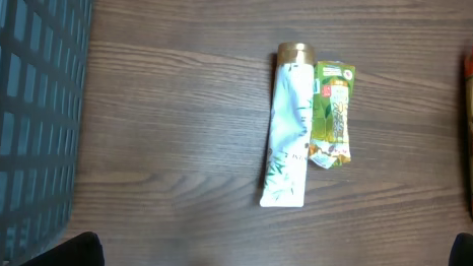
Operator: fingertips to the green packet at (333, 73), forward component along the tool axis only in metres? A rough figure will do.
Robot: Measured along the approach axis, the fingertips are short of the green packet at (333, 73) by 0.35 m.
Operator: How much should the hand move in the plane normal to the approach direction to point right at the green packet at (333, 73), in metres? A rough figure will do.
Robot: To center the green packet at (333, 73) on the tool axis, the gripper moves 0.08 m to the right and 0.05 m down.
